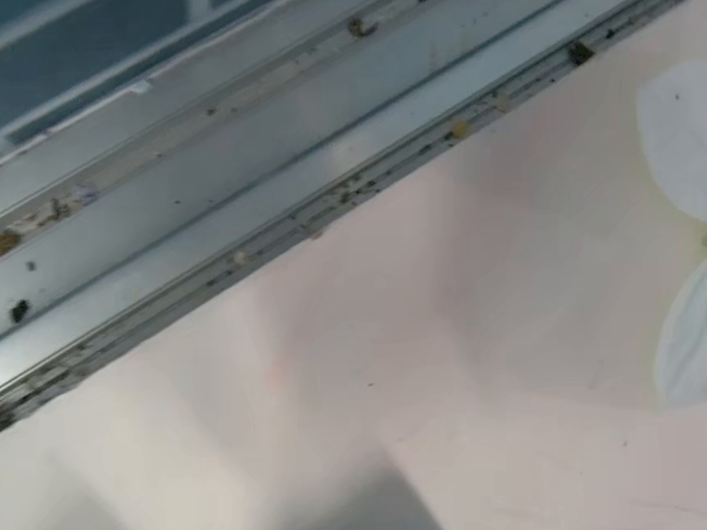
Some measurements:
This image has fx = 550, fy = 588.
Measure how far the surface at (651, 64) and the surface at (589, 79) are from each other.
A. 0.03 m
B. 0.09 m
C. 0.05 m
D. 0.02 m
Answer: D. 0.02 m
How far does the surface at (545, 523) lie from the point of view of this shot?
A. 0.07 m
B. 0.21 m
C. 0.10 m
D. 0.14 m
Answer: D. 0.14 m
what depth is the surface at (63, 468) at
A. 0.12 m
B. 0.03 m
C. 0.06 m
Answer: A. 0.12 m
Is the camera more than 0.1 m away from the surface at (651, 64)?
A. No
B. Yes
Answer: B. Yes
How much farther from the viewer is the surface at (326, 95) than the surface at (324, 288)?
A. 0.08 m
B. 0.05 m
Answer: B. 0.05 m
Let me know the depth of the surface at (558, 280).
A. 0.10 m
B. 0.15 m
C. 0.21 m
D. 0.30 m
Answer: B. 0.15 m
